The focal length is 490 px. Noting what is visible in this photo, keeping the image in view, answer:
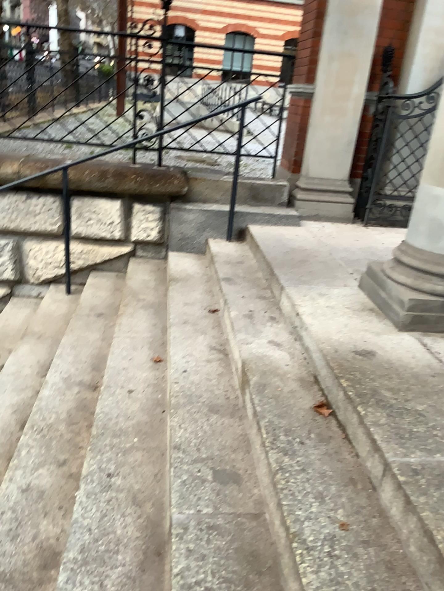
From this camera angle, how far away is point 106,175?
4.03 m

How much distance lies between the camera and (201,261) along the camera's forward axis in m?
3.92

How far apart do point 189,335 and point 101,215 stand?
190 cm

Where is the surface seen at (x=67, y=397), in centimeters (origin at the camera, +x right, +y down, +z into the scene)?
(-80, 56, 253)

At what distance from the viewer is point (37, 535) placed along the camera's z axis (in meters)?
1.76

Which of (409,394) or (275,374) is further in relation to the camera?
(275,374)

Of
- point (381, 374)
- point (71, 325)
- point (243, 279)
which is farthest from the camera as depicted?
point (71, 325)

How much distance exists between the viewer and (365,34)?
156 inches

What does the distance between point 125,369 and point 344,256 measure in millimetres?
1759

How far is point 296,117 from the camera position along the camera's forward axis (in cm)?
441

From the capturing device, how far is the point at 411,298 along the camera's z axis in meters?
2.38

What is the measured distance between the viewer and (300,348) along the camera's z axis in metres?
2.41

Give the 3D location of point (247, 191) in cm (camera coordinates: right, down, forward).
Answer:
(23, -86, 432)

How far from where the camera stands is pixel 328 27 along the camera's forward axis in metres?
3.98

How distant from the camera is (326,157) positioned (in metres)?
4.30

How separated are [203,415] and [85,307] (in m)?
1.92

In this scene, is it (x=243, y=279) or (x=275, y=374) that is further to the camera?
(x=243, y=279)

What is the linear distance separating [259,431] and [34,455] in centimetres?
107

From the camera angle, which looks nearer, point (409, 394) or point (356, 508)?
point (356, 508)

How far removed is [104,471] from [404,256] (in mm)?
1736

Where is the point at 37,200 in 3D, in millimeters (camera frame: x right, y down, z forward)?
(-1514, -726, 4023)

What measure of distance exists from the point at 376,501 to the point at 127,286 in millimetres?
2640

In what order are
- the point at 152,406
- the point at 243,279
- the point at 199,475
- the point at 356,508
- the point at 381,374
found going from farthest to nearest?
the point at 243,279, the point at 152,406, the point at 381,374, the point at 199,475, the point at 356,508
